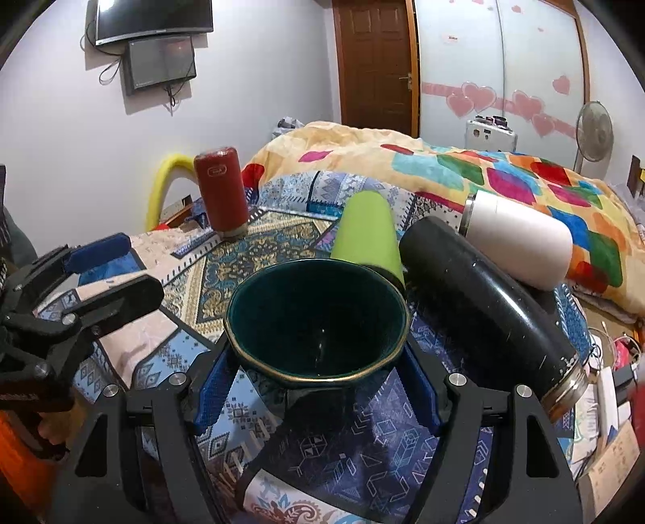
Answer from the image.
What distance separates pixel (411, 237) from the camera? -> Around 8.4 inches
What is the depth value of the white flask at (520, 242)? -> Around 7.3 inches
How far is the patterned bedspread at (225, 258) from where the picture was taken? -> Around 11.9 inches
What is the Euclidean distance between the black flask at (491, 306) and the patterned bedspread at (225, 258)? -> Around 11.4 inches
